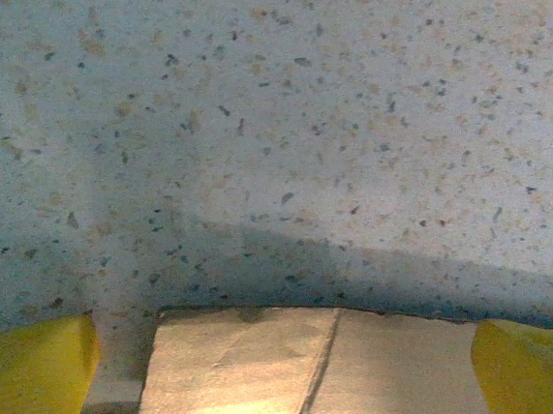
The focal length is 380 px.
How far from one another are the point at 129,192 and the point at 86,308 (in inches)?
1.30

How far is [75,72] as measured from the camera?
0.09 m

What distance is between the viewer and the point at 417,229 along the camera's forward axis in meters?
0.13

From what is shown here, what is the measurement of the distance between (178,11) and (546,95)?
138mm

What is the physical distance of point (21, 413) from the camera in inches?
2.74

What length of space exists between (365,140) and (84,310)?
0.312 feet

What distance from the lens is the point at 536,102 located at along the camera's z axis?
0.14 m

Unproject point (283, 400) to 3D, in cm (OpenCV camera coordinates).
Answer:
(0.2, 5.8, 11.4)

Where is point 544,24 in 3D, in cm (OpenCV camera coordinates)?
(10.0, -6.8, 13.7)

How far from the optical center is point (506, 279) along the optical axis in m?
0.15

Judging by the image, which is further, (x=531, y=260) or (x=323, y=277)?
(x=531, y=260)

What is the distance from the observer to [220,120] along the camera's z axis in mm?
104

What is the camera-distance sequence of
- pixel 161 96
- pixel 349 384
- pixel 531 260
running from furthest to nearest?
pixel 531 260 > pixel 349 384 > pixel 161 96

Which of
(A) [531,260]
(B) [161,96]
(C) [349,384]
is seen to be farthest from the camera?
(A) [531,260]

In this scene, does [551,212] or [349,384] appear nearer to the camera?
[349,384]

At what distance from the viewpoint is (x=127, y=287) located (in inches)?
4.05

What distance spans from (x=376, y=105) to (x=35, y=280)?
10.9cm

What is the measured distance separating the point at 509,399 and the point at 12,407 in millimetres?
97

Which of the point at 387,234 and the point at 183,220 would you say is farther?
the point at 387,234

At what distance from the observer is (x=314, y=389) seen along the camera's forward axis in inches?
4.60

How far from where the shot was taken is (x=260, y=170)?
0.361ft

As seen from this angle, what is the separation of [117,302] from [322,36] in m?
0.10

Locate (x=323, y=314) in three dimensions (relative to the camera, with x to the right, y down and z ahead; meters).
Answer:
(0.015, 0.033, 0.117)
